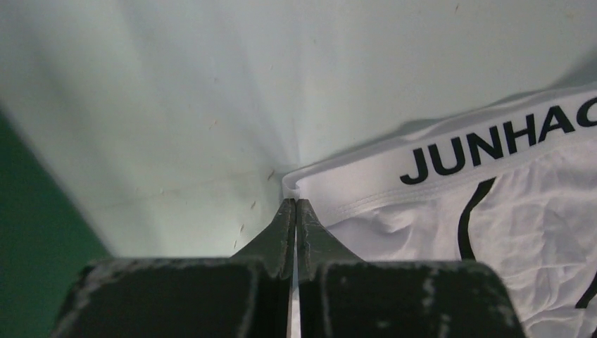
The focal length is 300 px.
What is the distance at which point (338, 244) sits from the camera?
9.1 centimetres

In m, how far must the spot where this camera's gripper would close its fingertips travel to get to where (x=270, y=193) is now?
0.017

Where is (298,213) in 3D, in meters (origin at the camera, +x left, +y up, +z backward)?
(0.001, -0.018, -0.123)

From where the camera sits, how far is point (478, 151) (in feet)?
0.533

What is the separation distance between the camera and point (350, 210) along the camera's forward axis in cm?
16.7

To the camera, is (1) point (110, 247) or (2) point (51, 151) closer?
(2) point (51, 151)

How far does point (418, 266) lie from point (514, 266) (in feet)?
0.714

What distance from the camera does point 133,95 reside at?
0.128 meters

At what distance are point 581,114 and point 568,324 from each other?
0.551ft

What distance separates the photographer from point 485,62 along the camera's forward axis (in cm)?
14.5

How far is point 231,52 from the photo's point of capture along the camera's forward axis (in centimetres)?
12.7

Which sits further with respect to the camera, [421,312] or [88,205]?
[88,205]

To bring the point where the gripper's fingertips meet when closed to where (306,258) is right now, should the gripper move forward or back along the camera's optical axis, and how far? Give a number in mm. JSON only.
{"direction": "back", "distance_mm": 69}

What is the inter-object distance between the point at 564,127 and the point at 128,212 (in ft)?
0.768

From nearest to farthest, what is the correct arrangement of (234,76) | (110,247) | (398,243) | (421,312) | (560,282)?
(421,312) → (234,76) → (110,247) → (398,243) → (560,282)

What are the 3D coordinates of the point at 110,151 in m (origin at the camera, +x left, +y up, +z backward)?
(0.086, 0.008, -0.136)

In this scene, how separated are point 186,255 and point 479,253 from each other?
179 mm

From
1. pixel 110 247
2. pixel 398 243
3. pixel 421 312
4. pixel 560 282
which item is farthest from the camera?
pixel 560 282

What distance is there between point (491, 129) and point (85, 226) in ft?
0.699

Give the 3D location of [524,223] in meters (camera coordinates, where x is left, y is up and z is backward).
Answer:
(-0.141, -0.034, -0.189)

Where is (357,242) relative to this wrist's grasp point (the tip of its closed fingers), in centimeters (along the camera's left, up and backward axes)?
(-3.5, -2.3, -2.7)

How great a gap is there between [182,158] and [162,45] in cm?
4.9

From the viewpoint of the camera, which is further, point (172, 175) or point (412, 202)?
point (412, 202)

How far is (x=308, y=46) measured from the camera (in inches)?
5.15

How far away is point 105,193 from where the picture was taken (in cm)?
14.4

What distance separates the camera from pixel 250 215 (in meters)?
0.160

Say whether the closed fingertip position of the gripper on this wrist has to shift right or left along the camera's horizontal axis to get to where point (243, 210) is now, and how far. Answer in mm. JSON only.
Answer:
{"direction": "left", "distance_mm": 28}
